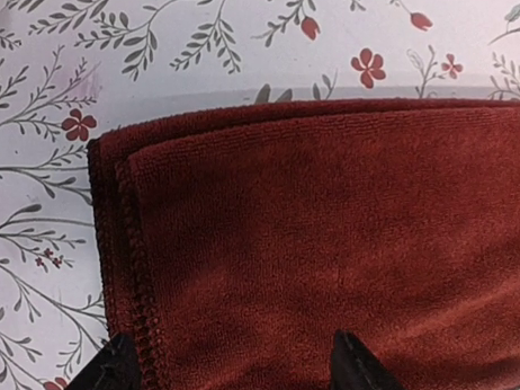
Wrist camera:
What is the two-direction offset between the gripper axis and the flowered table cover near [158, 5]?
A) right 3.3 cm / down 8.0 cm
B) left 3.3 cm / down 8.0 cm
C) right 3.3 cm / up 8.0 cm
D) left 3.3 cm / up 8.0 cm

D)

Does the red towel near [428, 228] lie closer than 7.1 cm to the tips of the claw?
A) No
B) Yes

A)

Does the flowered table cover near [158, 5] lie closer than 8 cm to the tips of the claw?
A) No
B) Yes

A)

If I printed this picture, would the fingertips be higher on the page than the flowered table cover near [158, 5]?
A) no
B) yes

A)

